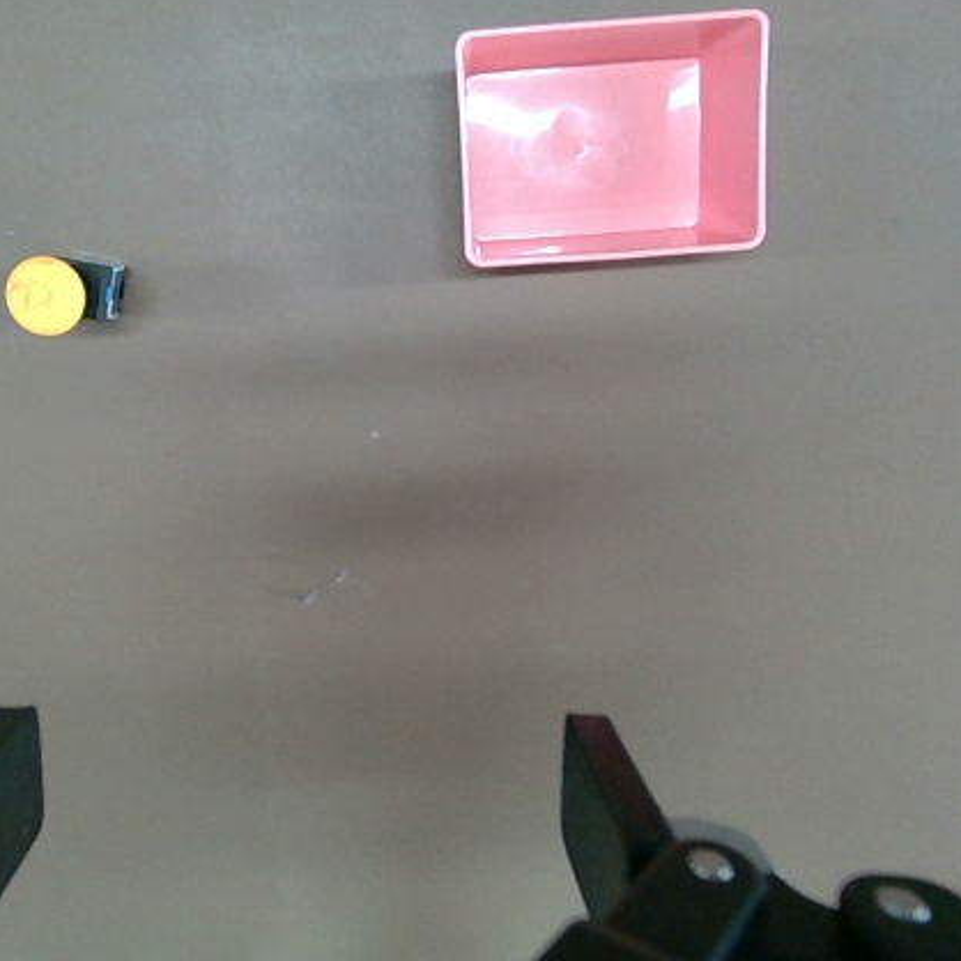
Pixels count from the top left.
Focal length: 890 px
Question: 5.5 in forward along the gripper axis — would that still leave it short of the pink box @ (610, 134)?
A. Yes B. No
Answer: A.

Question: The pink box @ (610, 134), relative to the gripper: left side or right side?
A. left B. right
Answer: B.

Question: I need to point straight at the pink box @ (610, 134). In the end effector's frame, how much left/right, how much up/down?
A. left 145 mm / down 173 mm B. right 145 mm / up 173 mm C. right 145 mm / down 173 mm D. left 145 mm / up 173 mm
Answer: B.

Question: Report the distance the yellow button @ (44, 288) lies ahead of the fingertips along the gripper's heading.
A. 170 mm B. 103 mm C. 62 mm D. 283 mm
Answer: D.

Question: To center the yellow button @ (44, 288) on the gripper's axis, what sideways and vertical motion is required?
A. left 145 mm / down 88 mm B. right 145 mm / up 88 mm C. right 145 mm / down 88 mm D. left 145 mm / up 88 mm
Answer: D.

